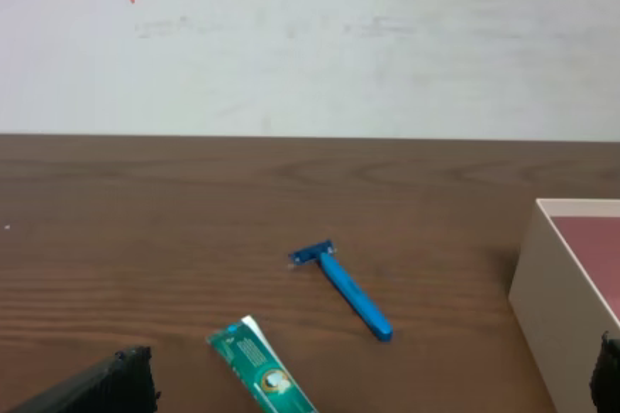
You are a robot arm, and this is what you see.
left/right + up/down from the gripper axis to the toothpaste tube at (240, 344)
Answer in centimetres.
left by 8.0; down by 14.1

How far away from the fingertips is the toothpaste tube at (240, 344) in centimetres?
22.5

